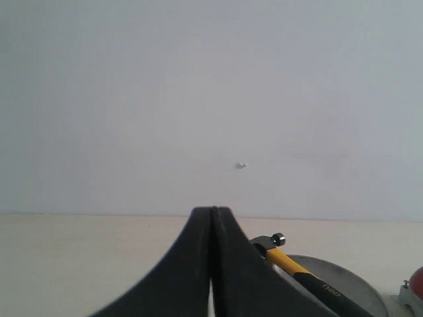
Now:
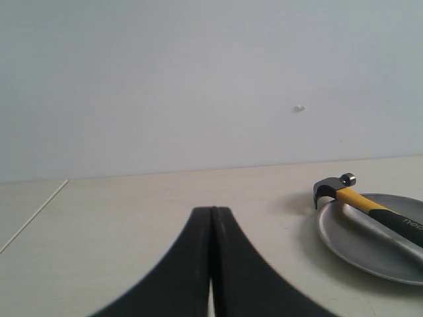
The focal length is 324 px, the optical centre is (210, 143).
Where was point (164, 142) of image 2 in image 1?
[105, 183]
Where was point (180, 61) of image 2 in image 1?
[134, 106]
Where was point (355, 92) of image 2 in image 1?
[291, 158]
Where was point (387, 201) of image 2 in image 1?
[311, 264]
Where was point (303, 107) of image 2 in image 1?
[244, 165]
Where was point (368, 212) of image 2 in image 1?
[293, 275]
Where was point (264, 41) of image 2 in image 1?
[215, 100]
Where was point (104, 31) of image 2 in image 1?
[60, 66]
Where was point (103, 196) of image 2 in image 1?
[27, 235]
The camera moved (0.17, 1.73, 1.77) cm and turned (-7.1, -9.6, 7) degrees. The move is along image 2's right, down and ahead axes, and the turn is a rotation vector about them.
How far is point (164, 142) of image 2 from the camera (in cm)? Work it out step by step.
Match in image 1: (105, 183)
Lens distortion: small
With the camera's turn undone = (105, 183) rotated by (7.1, 9.6, -7) degrees = (166, 151)
Disparity in y = 151 − 142 = 9 px, too small to triangulate
Depth ≈ 69.9 cm
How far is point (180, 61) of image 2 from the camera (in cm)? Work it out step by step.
Match in image 1: (134, 106)
Lens distortion: small
With the camera's turn undone = (134, 106) rotated by (7.1, 9.6, -7) degrees = (182, 72)
Disparity in y = 72 − 61 = 11 px
Pixels from centre = 72 − 143 = -71 px
Depth = (focal length × move down − pixels from centre × move ahead) ÷ disparity = (324 × 1.73 − (-71) × 1.77) ÷ 11 = (560.52 − (-125.67)) ÷ 11 = 686.19 ÷ 11 = 62.4 cm
